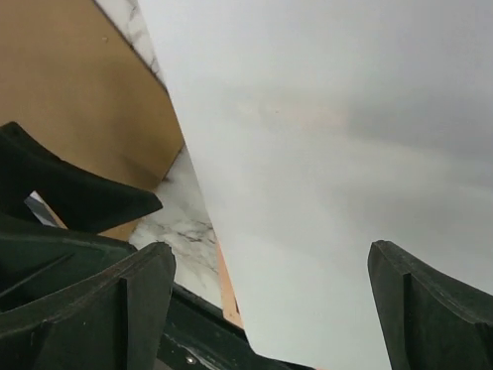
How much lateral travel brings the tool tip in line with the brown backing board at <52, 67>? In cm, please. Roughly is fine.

left: 21

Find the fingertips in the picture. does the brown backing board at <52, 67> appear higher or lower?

higher

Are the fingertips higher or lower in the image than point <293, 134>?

lower

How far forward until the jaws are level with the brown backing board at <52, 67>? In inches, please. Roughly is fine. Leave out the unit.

9

